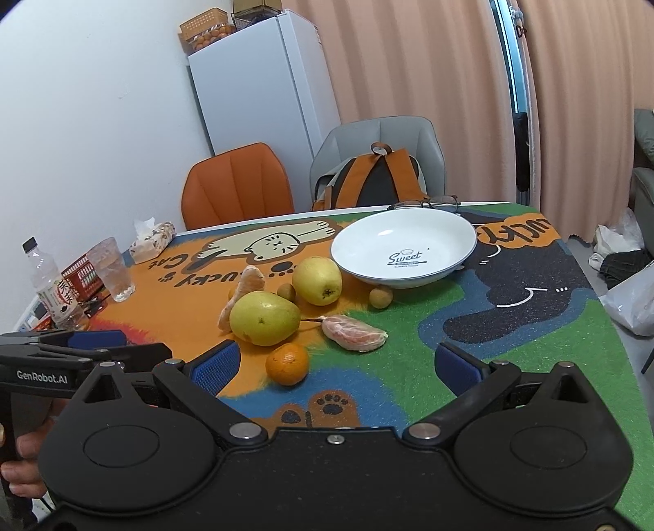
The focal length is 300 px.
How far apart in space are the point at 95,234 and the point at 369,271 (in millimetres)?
907

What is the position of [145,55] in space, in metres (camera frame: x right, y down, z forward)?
(-0.793, -0.893, 0.836)

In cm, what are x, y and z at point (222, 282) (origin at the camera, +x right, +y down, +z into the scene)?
(-19.7, 2.1, 50.2)

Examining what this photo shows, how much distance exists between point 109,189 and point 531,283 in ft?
3.838

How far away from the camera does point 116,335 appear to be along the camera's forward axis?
8.70 inches

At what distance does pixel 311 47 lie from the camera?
113.3 cm

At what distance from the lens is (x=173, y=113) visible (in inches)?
41.48

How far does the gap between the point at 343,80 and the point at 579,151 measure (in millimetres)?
1371

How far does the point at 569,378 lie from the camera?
68 mm

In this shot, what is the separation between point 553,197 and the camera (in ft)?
4.521

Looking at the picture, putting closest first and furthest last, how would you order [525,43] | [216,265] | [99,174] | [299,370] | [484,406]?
[484,406] → [299,370] → [216,265] → [99,174] → [525,43]

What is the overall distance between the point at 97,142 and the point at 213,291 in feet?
2.667

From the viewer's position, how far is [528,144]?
1373mm

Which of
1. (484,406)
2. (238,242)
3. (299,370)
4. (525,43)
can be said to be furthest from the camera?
(525,43)

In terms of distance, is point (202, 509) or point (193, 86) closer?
point (202, 509)

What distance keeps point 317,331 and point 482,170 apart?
1494 millimetres

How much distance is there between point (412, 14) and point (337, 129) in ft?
2.915

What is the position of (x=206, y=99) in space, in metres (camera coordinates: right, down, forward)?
(-0.595, -0.784, 1.143)

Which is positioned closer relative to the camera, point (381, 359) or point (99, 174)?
point (381, 359)

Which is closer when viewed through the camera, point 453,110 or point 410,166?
point 410,166

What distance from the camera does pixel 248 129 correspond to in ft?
3.924

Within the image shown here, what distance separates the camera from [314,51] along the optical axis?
1.169 metres

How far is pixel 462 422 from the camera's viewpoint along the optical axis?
0.058 m
